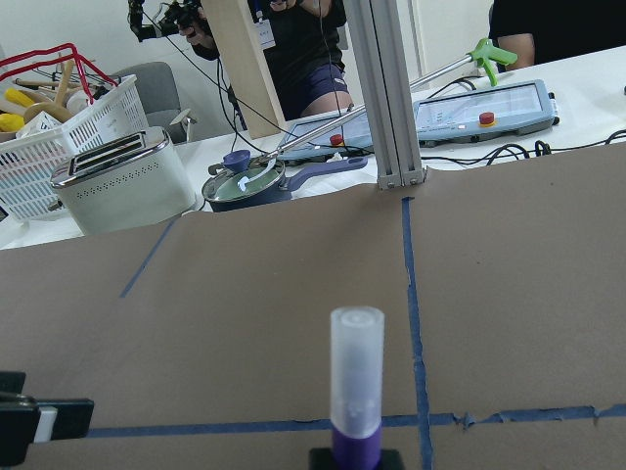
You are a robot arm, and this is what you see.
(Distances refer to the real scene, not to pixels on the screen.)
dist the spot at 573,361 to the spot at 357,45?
414 millimeters.
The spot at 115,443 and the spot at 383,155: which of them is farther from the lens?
The spot at 383,155.
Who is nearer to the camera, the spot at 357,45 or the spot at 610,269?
The spot at 610,269.
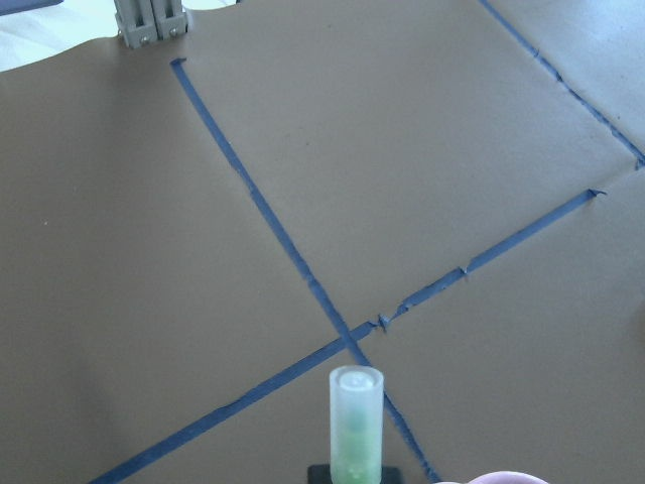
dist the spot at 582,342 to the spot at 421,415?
161 millimeters.
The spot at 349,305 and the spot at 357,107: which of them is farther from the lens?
The spot at 357,107.
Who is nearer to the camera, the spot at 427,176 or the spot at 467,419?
The spot at 467,419.
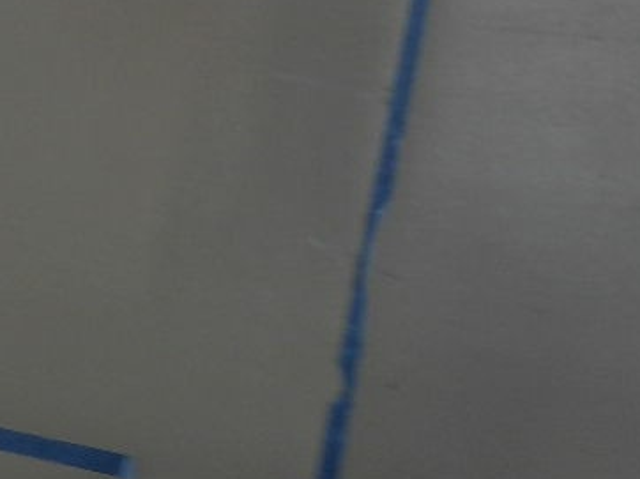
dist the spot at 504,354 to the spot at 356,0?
200 millimeters.
